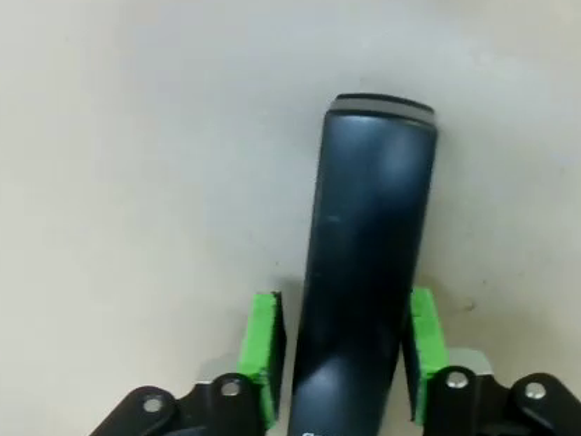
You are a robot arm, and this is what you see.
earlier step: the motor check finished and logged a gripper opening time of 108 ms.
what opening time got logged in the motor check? 108 ms
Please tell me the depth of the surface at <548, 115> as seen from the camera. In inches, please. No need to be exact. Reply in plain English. About 6 inches from the camera.
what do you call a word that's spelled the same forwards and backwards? it's called a palindrome, like "level".
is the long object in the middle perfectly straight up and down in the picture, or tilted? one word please tilted
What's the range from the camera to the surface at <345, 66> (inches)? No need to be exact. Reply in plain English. I'd say 6 inches.
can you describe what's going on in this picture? a long, dark object with a grey band at its far end sits on a plain off-white surface. two black gripper fingers with bright green pads are on either side of it, near the bottom of the view.
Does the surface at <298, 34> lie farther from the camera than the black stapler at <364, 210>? yep
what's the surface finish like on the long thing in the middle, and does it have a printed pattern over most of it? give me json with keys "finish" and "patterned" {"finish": "smooth with a soft shine", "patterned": false}
